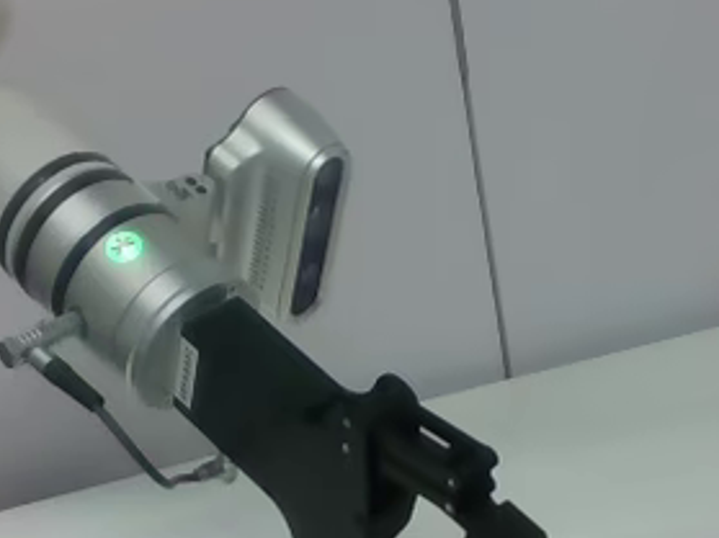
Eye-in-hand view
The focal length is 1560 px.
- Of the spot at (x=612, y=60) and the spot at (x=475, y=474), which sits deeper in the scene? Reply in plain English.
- Looks like the spot at (x=612, y=60).
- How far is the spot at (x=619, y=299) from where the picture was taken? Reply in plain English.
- 38.3 inches.
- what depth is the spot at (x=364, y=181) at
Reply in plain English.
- Close to 36.1 inches.
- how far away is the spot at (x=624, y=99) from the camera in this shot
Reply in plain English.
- It's 37.0 inches away.
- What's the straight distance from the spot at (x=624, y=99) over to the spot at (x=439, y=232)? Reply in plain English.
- I'd say 5.3 inches.
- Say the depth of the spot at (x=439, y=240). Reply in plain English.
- I'd say 36.8 inches.
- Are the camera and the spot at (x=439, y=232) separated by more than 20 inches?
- Yes.
